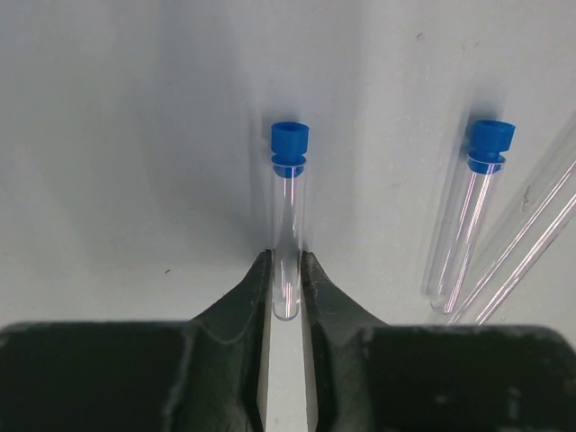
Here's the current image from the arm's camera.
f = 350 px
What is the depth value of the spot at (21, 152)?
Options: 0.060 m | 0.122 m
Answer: 0.122 m
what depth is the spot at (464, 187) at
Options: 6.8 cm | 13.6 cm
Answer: 13.6 cm
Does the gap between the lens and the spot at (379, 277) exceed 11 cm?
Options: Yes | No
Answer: Yes
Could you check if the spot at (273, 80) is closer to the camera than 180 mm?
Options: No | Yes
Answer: Yes
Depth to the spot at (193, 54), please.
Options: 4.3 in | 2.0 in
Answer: 4.3 in
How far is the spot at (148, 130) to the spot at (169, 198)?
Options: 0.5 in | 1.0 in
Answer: 1.0 in
